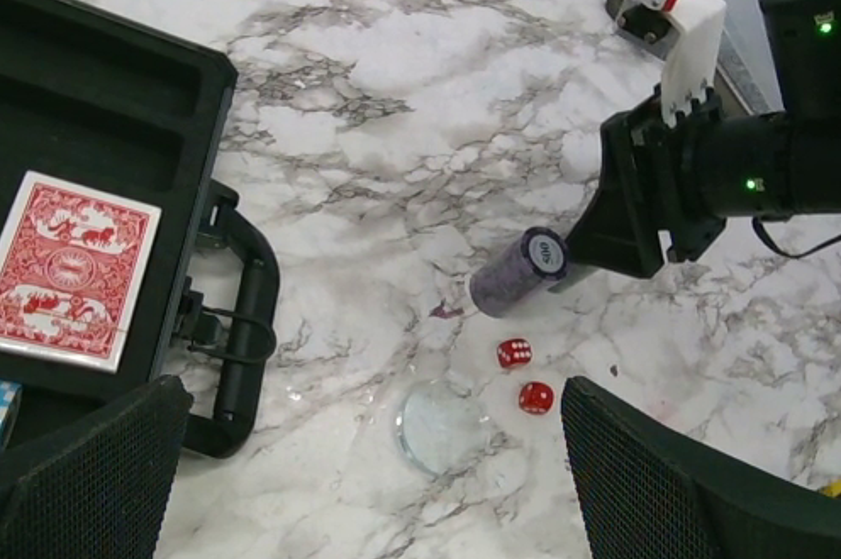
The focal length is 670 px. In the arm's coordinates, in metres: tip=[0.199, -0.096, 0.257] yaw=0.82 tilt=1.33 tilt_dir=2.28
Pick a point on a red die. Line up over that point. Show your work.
Red die: pixel (538, 397)
Where the gripper would land: (207, 520)
Error right in the image ≈ 0.208 m
Error up in the image ≈ 0.088 m
Image right, in the arm's axes = (cos(yaw), sin(yaw)) = (cos(0.82), sin(0.82)) = (0.682, 0.731)
Image up, in the arm's axes = (-sin(yaw), cos(yaw)) = (-0.731, 0.682)
Move = error right × image right + error up × image up = 0.208 × (0.682, 0.731) + 0.088 × (-0.731, 0.682) = (0.078, 0.212) m
New position = tip + move = (0.199, -0.096) + (0.078, 0.212) = (0.277, 0.116) m
Distance to move = √(0.078² + 0.212²) = 0.226 m
Lined up before moving (within 0.02 m)? 0.226 ≥ 0.02, so no
